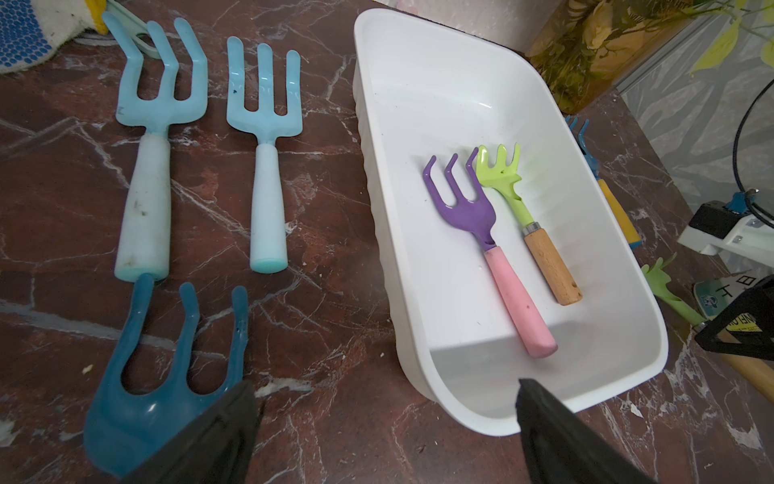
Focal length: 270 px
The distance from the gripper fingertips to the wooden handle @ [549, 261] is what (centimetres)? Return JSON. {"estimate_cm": 26.7}
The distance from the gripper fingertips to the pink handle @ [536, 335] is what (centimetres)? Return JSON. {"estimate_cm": 20.3}
